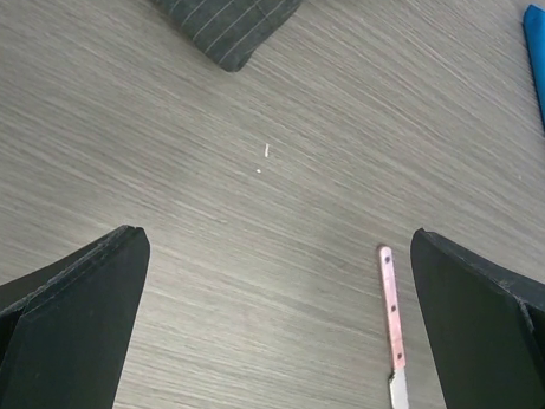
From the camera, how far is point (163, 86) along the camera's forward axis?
334mm

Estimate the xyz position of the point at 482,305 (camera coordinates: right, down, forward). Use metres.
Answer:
(0.044, 0.021, 0.097)

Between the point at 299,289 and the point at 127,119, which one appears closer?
the point at 127,119

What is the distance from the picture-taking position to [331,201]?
396 mm

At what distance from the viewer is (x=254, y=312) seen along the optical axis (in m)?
0.38

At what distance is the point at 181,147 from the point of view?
0.34 metres

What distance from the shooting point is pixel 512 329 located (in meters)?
0.09

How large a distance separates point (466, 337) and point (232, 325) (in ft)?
0.92

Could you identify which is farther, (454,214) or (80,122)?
(454,214)

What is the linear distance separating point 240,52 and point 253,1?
36 millimetres

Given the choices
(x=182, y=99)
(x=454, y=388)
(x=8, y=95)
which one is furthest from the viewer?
(x=182, y=99)

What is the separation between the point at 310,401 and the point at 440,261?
12.58 inches

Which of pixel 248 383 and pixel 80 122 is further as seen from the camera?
pixel 248 383

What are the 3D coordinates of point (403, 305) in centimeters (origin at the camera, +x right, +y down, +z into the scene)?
(12.3, 9.4, 43.4)

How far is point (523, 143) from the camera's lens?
1.586 feet

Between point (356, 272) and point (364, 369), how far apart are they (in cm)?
9.0

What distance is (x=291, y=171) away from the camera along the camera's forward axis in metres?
0.38

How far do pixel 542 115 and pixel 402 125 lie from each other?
0.632ft

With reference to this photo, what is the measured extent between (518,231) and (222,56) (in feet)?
1.21

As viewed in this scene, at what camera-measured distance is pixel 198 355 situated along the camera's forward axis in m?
0.36

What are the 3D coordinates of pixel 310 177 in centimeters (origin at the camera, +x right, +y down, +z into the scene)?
(3.2, -2.2, 38.6)

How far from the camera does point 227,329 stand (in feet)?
1.21

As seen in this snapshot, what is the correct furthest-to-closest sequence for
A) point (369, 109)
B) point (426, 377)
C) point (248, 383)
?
point (426, 377) > point (369, 109) > point (248, 383)
